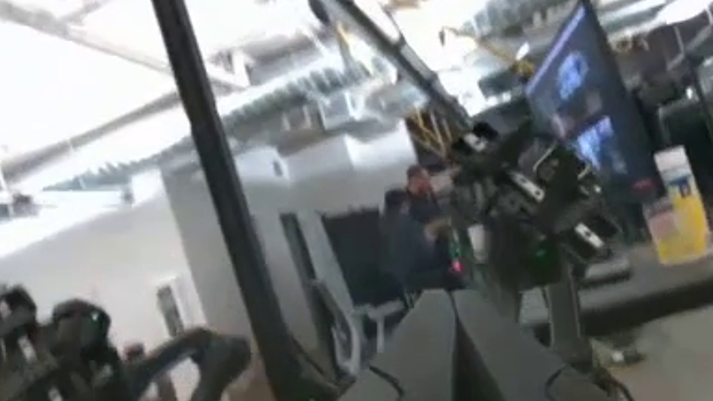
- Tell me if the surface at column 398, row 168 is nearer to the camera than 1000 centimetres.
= Yes.
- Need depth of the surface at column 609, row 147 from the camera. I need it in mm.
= 1086
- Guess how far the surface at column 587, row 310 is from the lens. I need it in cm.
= 103.6
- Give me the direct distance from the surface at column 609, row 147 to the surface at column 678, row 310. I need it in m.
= 0.313
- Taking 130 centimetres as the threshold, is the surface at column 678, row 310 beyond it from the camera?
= No.
